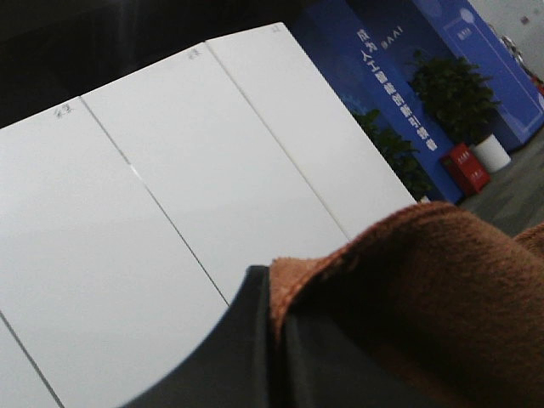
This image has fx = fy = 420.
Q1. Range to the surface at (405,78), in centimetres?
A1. About 549.6cm

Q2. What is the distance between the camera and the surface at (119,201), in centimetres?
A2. About 106.5cm

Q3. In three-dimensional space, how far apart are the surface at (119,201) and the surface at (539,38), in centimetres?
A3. About 573.4cm

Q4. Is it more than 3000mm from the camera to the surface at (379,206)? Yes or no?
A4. No

